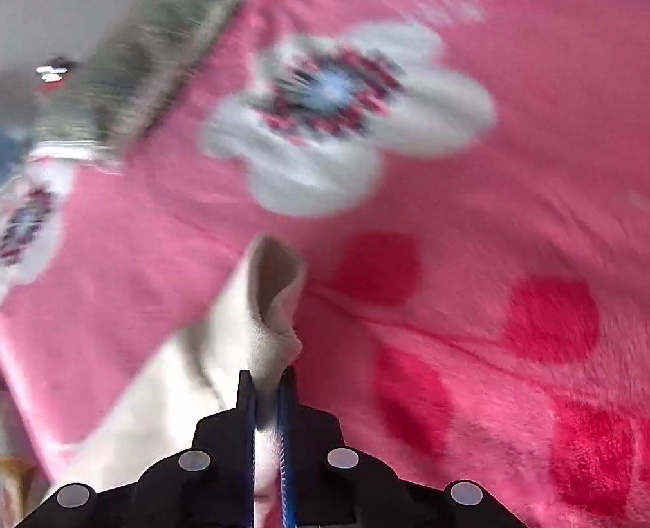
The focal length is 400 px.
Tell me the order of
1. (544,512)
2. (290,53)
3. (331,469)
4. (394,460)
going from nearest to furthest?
1. (331,469)
2. (544,512)
3. (394,460)
4. (290,53)

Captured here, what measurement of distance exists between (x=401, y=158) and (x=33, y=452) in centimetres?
40.9

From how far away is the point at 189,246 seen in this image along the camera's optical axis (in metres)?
0.281

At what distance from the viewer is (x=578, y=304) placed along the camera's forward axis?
0.162 m

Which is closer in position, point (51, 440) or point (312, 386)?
point (312, 386)

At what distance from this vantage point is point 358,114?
11.10 inches

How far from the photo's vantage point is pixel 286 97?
33.0cm

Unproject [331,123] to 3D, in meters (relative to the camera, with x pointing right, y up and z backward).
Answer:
(0.007, 0.107, -0.289)

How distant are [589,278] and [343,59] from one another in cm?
27.4

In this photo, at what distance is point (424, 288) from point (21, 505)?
0.410 meters

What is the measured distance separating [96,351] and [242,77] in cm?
30.5

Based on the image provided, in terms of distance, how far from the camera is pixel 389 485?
0.074 metres

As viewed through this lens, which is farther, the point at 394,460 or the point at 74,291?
the point at 74,291

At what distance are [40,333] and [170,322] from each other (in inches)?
7.06

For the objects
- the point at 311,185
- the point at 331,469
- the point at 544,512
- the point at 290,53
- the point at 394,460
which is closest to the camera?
the point at 331,469

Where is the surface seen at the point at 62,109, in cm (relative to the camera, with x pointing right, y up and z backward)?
(-37.3, 23.5, -45.2)

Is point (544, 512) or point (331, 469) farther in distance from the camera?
point (544, 512)

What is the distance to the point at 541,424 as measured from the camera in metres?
0.143

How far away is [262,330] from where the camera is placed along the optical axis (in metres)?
0.122

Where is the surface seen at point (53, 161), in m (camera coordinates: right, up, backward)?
(-0.405, 0.164, -0.479)

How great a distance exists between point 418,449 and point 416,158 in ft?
0.561

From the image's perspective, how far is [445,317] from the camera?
0.611 ft

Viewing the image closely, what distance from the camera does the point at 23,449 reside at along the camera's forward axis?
0.271 m
